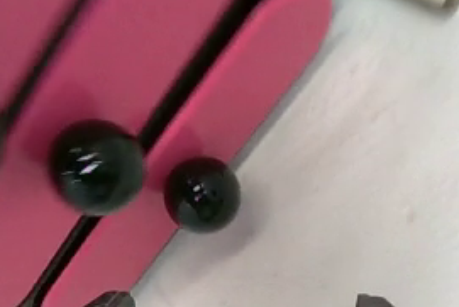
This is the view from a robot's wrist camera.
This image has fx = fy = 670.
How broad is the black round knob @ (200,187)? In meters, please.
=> Approximately 0.030 meters.
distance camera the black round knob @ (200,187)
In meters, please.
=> Around 0.261 meters.
